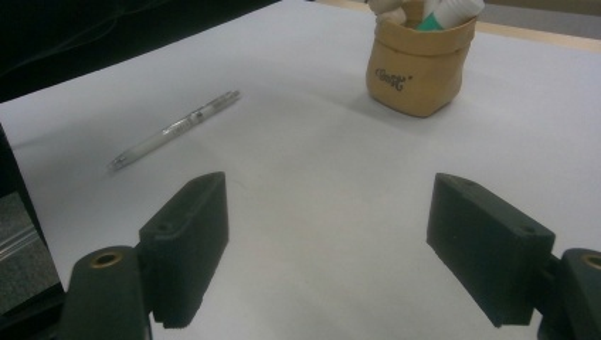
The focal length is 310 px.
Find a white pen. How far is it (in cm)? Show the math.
Pixel: (207, 109)
Endpoints: (108, 168), (238, 93)
Apparent size = sqrt((238 - 108)^2 + (168 - 93)^2) = 150 px
True size: about 14.5 cm
Distance from the camera = focal length * true size / apparent size = 310 * 14.5 / 150 = 30.0 cm
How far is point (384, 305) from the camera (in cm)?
16.2
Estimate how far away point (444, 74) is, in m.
0.248
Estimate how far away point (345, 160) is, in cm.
24.7
